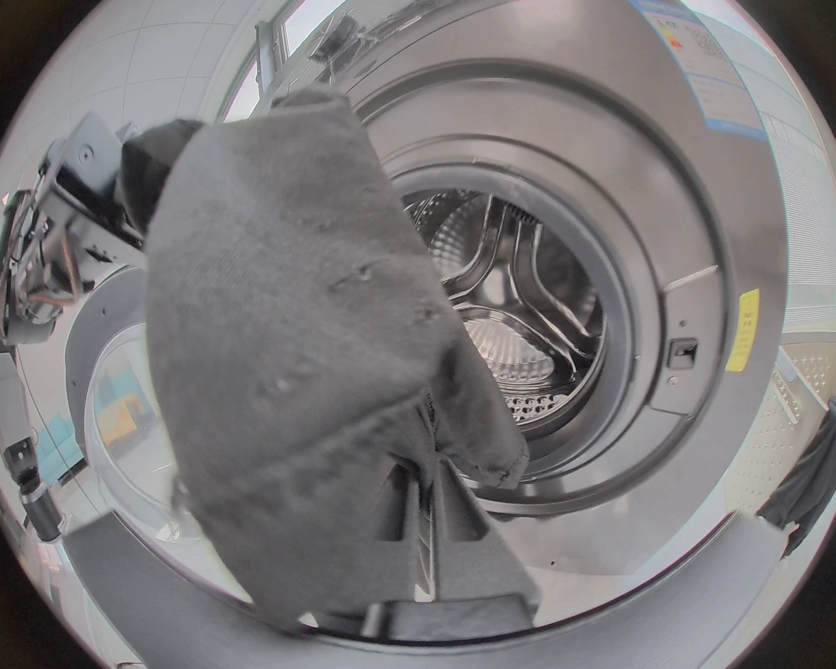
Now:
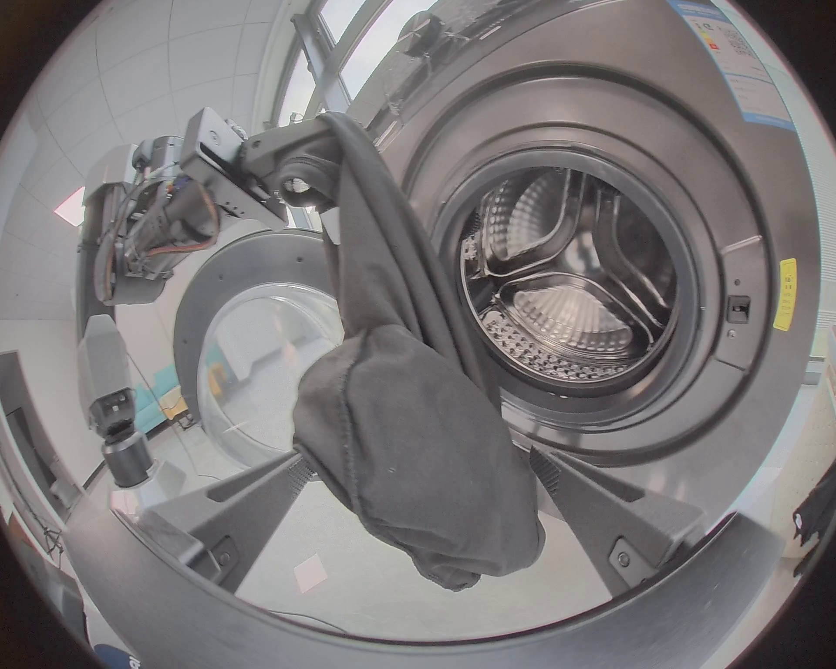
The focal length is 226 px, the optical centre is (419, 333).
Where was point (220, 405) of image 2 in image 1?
[117, 455]
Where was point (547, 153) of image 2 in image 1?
[448, 172]
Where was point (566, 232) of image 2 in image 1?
[484, 264]
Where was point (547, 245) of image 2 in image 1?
[465, 278]
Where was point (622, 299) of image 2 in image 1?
[542, 330]
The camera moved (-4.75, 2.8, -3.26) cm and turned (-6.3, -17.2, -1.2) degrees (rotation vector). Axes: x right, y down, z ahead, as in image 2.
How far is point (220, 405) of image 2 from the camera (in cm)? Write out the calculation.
Match in image 1: (117, 455)
Lens distortion: too large to triangulate
Depth ~ 30.3 cm
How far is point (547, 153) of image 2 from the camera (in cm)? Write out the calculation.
Match in image 1: (448, 172)
Lens distortion: too large to triangulate
Depth ~ 13.9 cm
